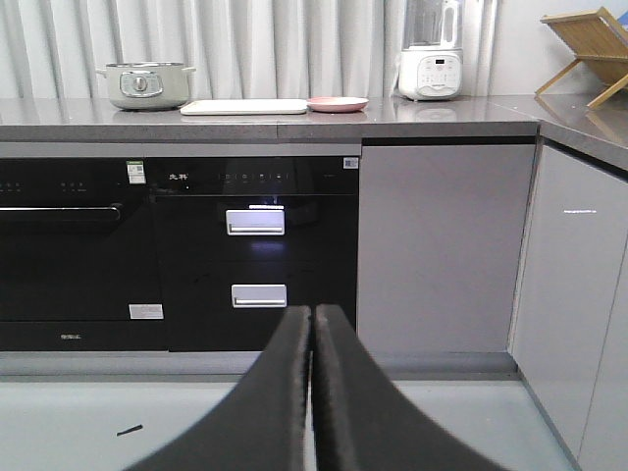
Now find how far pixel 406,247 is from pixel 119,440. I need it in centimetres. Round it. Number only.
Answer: 96
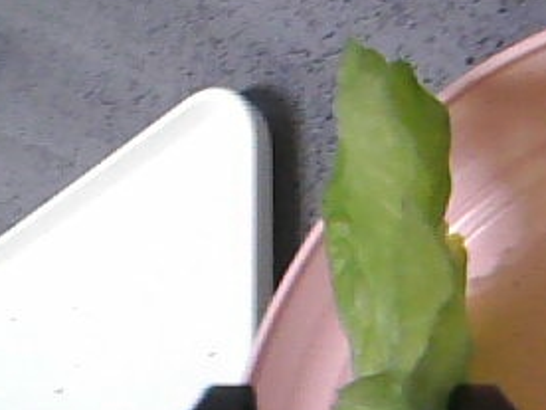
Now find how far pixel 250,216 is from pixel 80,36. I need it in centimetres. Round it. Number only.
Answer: 21
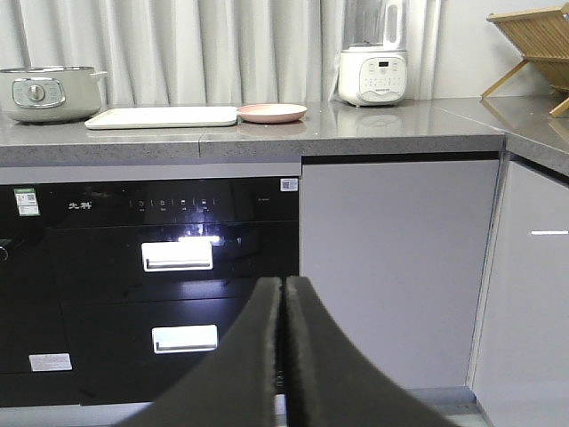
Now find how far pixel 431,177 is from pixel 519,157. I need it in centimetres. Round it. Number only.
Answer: 19
